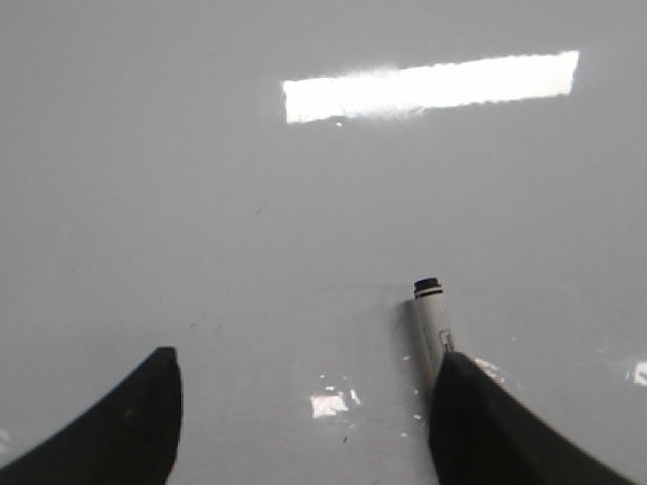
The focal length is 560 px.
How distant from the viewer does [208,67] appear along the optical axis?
345 mm

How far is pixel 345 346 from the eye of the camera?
0.997 ft

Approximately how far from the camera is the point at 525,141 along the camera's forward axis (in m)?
0.345

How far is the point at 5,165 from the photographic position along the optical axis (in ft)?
1.044

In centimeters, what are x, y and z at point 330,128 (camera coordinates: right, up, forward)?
(0.4, 6.9, 34.0)

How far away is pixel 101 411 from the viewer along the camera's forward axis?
8.5cm

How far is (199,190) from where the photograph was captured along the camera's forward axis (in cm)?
32.3

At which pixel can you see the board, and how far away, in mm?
(171, 147), 329 mm

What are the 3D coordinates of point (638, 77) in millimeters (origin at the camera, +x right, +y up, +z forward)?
(198, 104, 363)

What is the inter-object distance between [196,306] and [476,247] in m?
0.160

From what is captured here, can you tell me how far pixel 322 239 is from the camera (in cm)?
31.8

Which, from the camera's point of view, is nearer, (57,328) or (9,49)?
(57,328)

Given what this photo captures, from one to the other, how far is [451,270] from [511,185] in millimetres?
65

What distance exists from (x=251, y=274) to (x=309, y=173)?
69mm

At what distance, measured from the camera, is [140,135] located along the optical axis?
1.082 ft

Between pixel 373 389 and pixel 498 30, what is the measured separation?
23.9 cm

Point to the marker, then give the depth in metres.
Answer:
(429, 320), 0.310 metres

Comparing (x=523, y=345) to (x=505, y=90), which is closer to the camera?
(x=523, y=345)

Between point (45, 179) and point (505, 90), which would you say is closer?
point (45, 179)
